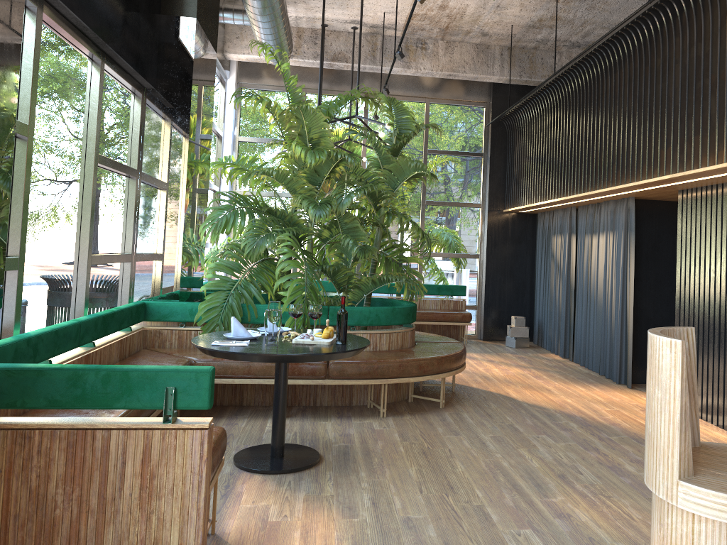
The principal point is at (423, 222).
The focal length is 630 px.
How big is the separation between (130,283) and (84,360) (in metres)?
1.39

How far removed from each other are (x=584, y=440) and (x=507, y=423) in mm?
643

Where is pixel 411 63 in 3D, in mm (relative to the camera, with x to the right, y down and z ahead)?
(-181, -2302, 9143)

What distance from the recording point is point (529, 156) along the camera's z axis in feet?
29.1

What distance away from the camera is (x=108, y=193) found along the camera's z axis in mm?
4750

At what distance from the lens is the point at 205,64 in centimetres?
591

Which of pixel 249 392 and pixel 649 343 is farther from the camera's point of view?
pixel 249 392

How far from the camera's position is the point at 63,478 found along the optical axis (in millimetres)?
2378

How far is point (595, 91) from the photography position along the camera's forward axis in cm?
679

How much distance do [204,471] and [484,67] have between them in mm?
7782

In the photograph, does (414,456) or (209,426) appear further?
(414,456)

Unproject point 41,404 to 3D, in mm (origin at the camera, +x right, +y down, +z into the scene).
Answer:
(-1457, 698, 2406)

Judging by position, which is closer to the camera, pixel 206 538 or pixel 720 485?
pixel 720 485

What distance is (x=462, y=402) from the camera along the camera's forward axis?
5.71m

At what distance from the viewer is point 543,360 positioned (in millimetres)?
8216

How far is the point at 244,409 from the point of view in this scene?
515 centimetres

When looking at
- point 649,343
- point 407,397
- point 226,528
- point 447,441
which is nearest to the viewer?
point 649,343

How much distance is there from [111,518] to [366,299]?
157 inches

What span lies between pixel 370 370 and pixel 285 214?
6.09 feet

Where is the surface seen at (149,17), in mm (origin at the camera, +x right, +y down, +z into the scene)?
(-2208, -1647, 5070)

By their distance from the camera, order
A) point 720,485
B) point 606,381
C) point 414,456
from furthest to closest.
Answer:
1. point 606,381
2. point 414,456
3. point 720,485

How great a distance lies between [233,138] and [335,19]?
240 cm

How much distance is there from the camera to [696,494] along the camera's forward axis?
178cm
